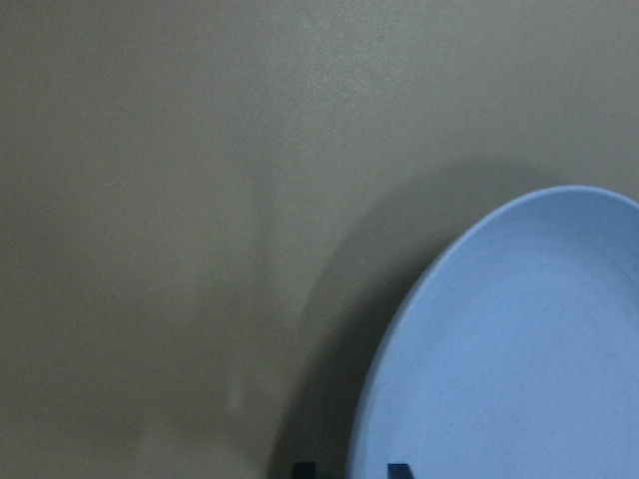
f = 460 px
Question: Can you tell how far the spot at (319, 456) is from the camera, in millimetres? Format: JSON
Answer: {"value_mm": 162}

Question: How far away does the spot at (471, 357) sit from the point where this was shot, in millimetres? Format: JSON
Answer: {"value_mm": 191}

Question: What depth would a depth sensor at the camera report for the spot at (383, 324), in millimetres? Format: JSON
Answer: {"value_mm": 177}

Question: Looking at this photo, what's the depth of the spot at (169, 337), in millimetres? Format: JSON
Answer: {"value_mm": 144}

